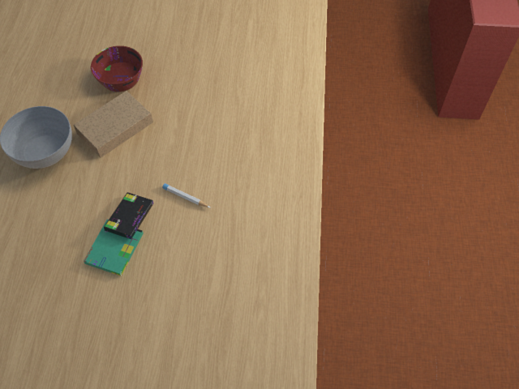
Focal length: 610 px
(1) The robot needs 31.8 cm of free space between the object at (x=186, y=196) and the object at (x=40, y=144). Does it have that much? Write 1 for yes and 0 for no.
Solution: 0
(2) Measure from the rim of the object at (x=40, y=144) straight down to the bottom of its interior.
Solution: about 5.7 cm
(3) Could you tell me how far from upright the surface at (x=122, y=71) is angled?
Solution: about 90°
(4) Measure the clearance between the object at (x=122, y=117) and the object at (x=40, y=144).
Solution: about 1.3 cm
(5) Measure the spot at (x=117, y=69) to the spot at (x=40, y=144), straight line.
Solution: about 23.7 cm
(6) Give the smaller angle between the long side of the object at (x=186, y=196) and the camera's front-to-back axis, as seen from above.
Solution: about 62°
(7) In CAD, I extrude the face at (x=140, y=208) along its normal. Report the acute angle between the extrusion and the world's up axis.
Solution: about 10°
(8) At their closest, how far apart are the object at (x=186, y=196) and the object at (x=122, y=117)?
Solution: about 13.6 cm
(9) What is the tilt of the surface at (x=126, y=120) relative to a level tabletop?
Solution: about 0°
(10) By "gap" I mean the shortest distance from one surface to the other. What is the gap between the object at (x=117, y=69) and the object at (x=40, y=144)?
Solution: about 11.4 cm
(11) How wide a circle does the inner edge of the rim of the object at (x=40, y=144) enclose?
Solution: about 12.7 cm
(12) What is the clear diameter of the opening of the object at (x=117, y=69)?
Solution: about 10.3 cm
